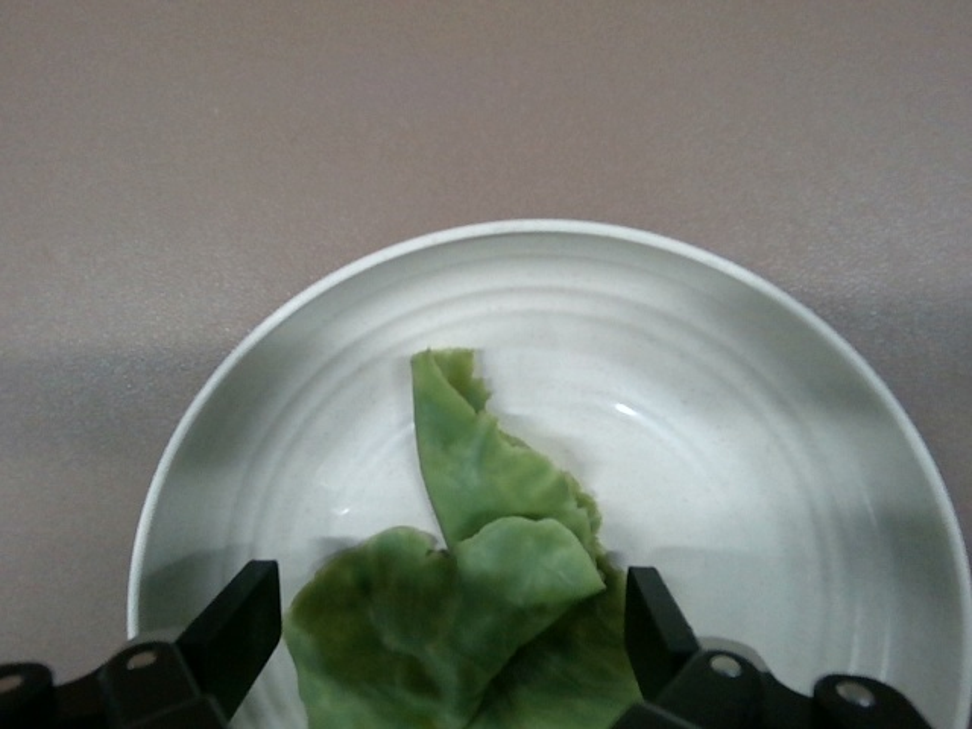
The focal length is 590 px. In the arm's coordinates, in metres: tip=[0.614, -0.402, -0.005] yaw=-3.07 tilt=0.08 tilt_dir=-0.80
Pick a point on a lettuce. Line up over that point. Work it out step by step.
Lettuce: pixel (473, 609)
Spot straight below the gripper: (453, 593)
Gap right in the picture ≈ 0.007 m
Gap up in the picture ≈ 0.004 m
Picture right, in the arm's axes = (cos(yaw), sin(yaw)) = (cos(-3.07), sin(-3.07)) = (-0.997, -0.072)
Picture up, in the arm's axes = (-sin(yaw), cos(yaw)) = (0.072, -0.997)
Move = gap right * picture right + gap up * picture up = 0.007 * (-0.997, -0.072) + 0.004 * (0.072, -0.997) = (-0.007, -0.004) m
Goal = tip + move = (0.614, -0.402) + (-0.007, -0.004) = (0.607, -0.406) m
Length of the move = sqrt((-0.007)^2 + (-0.004)^2) = 0.008 m
Already lined up (within 0.02 m)? 0.008 < 0.02, so yes
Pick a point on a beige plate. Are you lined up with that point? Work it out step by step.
Beige plate: pixel (729, 350)
Spot straight below the gripper: (453, 593)
Gap right in the picture ≈ 0.070 m
Gap up in the picture ≈ 0.066 m
Picture right, in the arm's axes = (cos(yaw), sin(yaw)) = (cos(-3.07), sin(-3.07)) = (-0.997, -0.072)
Picture up, in the arm's axes = (-sin(yaw), cos(yaw)) = (0.072, -0.997)
Move = gap right * picture right + gap up * picture up = 0.070 * (-0.997, -0.072) + 0.066 * (0.072, -0.997) = (-0.065, -0.071) m
Goal = tip + move = (0.614, -0.402) + (-0.065, -0.071) = (0.549, -0.473) m
Length of the move = sqrt((-0.065)^2 + (-0.071)^2) = 0.096 m
Lined up (within 0.02 m)? 0.096 >= 0.02, so no
